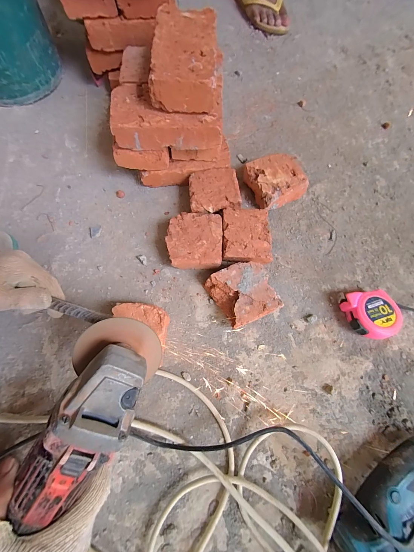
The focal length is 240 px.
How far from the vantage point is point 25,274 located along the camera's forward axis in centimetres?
29.8

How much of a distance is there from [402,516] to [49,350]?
580 millimetres

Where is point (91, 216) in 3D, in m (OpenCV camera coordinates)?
(-0.246, -0.127, 0.508)

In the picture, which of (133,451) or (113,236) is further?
(113,236)

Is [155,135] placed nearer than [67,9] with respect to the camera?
Yes

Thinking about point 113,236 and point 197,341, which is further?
point 113,236

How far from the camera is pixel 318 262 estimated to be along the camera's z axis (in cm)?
48.9

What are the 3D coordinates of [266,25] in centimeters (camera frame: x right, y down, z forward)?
(16.1, -68.1, 64.7)

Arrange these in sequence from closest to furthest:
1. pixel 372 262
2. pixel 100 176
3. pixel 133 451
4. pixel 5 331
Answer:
pixel 133 451 < pixel 5 331 < pixel 372 262 < pixel 100 176

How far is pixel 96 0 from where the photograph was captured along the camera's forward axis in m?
0.44

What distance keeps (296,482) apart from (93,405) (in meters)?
0.36

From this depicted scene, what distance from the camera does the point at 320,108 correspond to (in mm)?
597

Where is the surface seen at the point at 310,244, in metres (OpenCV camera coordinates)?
(0.216, -0.066, 0.499)

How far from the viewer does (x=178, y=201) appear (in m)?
0.53

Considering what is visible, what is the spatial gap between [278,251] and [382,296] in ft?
0.66

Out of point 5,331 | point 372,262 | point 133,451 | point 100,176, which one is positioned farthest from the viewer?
point 100,176

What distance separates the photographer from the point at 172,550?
13.46 inches

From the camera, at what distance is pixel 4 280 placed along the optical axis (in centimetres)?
28.9

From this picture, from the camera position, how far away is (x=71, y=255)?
0.48 meters

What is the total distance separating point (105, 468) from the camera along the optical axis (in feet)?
0.79

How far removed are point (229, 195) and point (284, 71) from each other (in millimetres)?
450

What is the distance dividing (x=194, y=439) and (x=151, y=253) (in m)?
0.34

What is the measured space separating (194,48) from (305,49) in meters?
0.49
